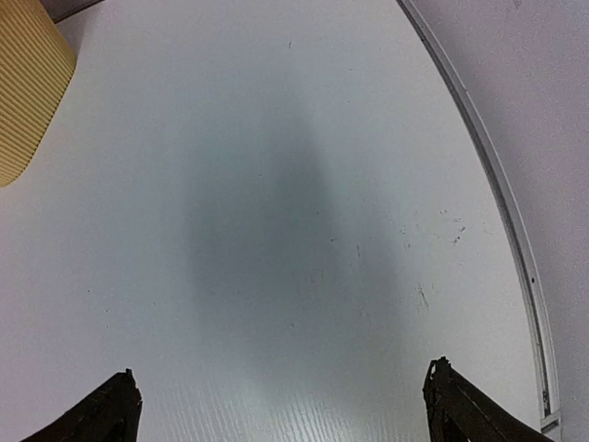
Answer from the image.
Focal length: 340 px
From the camera, how far is pixel (234,366)? Roughly is fine. Don't use digits. Answer: nine inches
In three-dimensional space, how far apart are pixel (221,218) and pixel (324,60)? Roughly is fine. Don't use digits. Answer: seven inches
need distance pixel (285,175) to pixel (59,70)
Roughly is fine. Don't use digits. Answer: eleven inches
